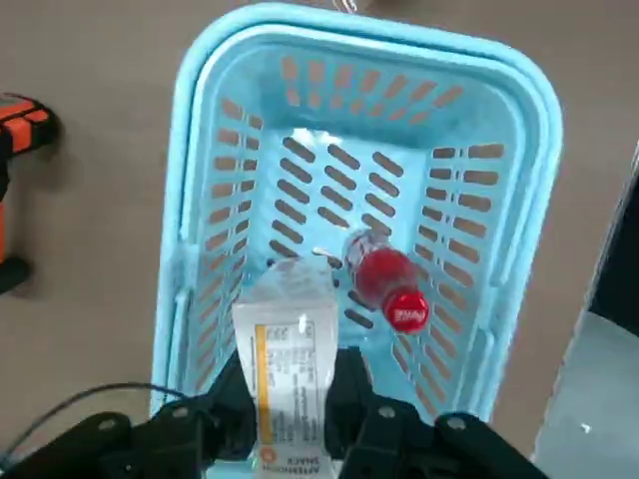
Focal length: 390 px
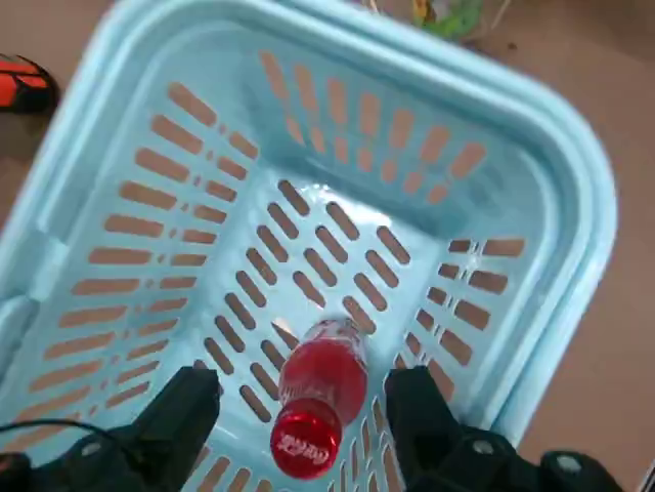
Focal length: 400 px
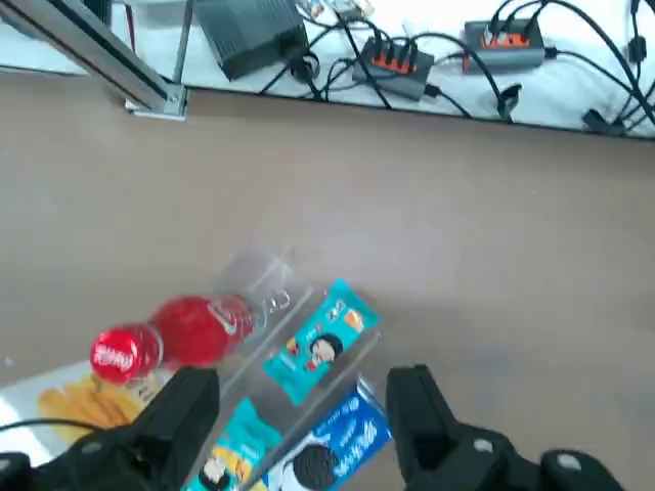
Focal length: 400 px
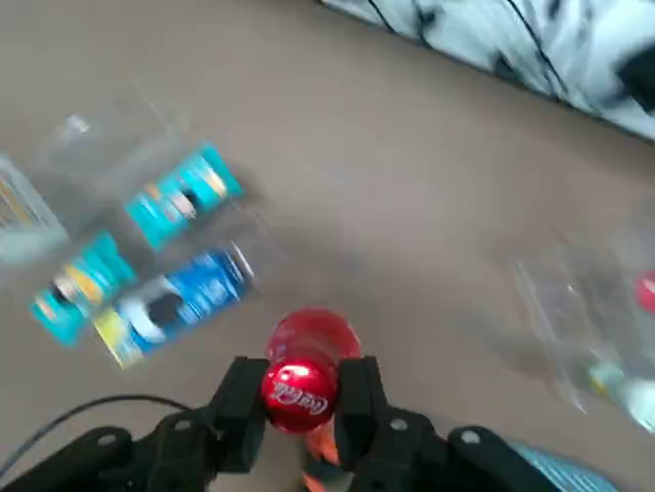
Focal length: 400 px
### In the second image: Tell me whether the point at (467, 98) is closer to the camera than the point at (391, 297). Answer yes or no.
Yes.

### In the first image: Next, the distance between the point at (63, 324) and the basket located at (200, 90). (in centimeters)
35.8 cm or so.

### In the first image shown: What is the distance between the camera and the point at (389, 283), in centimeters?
Approximately 26.4 cm.

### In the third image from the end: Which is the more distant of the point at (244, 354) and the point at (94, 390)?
The point at (244, 354), it's more distant.

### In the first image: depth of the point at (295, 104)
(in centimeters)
Its depth is about 35.5 cm.

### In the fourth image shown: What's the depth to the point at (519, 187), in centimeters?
That's 54.4 cm.

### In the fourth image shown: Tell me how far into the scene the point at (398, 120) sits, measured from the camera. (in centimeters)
The point at (398, 120) sits about 53.6 cm away.

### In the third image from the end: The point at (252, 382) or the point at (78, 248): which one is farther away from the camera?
The point at (252, 382) is farther.

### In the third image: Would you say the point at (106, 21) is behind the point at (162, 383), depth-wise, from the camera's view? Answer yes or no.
Yes.

